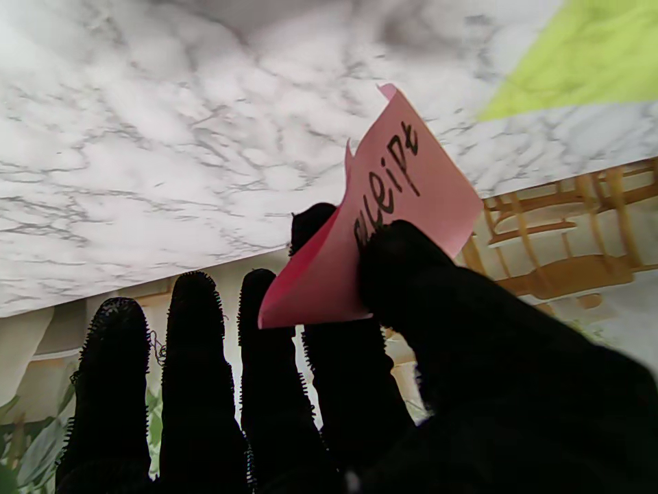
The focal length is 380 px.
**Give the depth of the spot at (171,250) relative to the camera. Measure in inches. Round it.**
16 inches

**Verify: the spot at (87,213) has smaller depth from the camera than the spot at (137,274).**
yes

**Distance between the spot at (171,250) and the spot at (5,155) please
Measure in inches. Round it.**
9 inches

